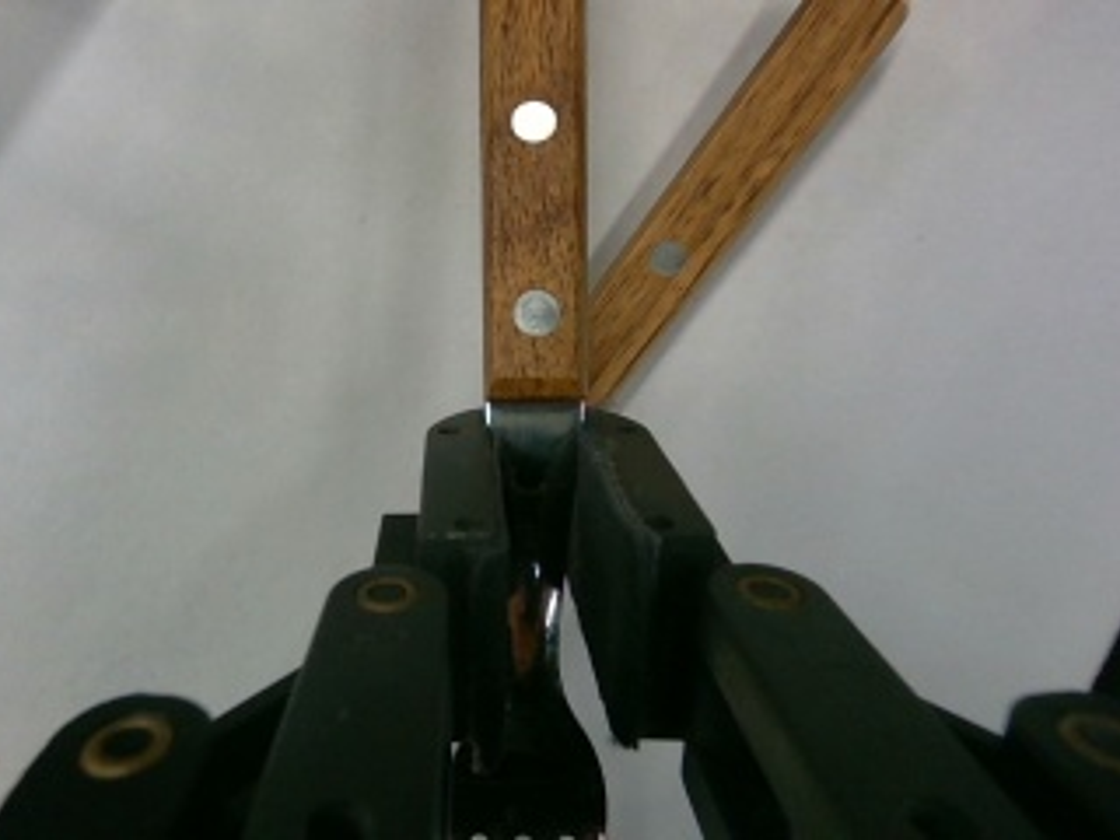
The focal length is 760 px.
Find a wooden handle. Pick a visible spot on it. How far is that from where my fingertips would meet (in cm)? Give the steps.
Where the fingertips would meet: at (533, 471), depth: about 11.4 cm
Wooden handle: at (666, 271), depth: about 12.6 cm
Forward = object depth - fingertip depth = 12.6 - 11.4 = 1.2 cm
Right of the fingertips: about 2.3 cm
Down from the fingertips: about -3.2 cm
Straight-line distance = sqrt(forward^2 + right^2 + down^2) = sqrt(1.2^2 + 2.3^2 + (-3.2)^2) = 4.1 cm
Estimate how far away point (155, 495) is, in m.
0.137
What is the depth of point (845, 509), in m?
0.132
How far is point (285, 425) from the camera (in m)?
0.137
